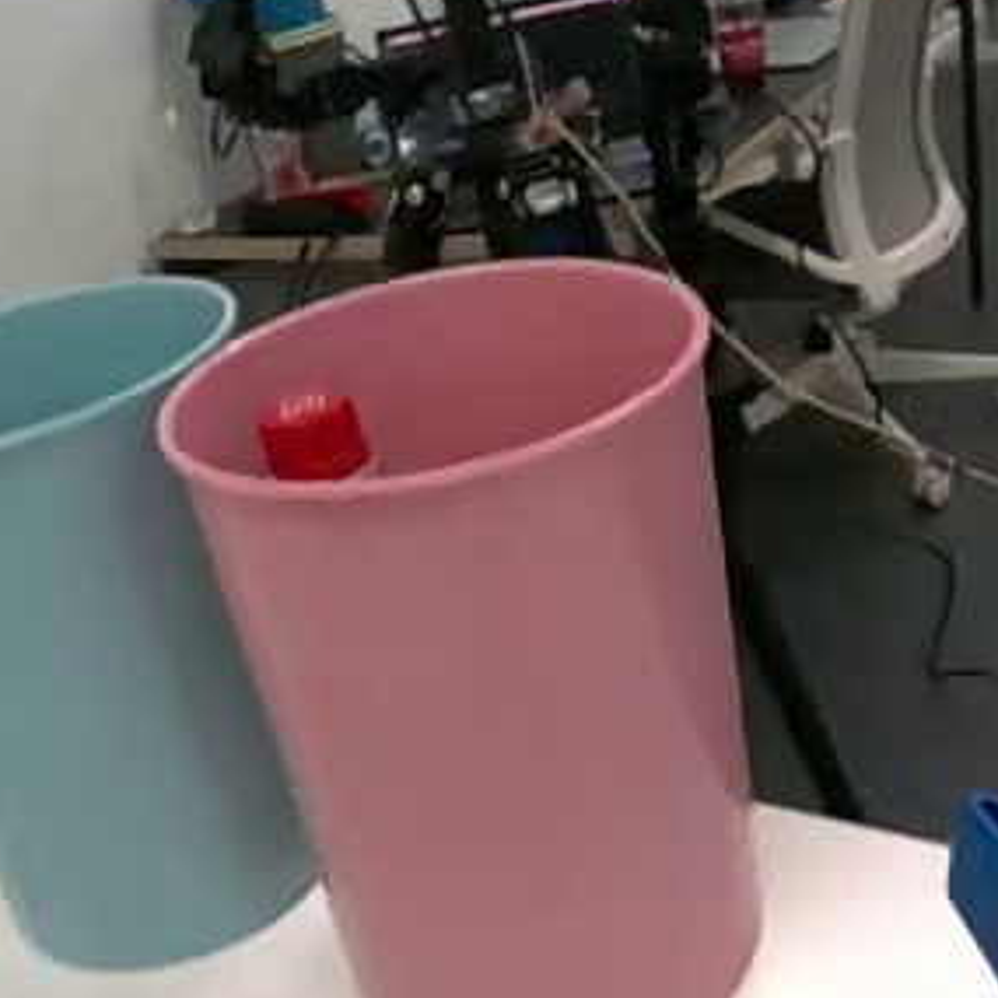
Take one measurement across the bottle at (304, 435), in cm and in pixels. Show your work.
True size: about 3.1 cm
Edges: (260, 435), (365, 435)
Apparent size = 365 - 260 = 105 px
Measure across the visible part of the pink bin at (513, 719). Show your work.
True size: about 14.0 cm
Edges: (262, 697), (733, 654)
Apparent size = sqrt((733 - 262)^2 + (697 - 654)^2) = 473 px
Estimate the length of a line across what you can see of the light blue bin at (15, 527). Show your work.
True size: about 26.0 cm
Edges: (0, 312), (90, 964)
Apparent size = sqrt((90 - 0)^2 + (964 - 312)^2) = 658 px
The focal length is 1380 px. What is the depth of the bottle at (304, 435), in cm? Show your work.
Distance from the camera = focal length * true size / apparent size = 1380 * 3.1 / 105 = 40.7 cm
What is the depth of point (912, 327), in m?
2.990
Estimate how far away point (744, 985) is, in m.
0.455
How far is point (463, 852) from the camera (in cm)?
39.5
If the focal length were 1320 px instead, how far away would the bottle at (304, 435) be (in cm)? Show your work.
Distance from the camera = focal length * true size / apparent size = 1320 * 3.1 / 105 = 39.0 cm
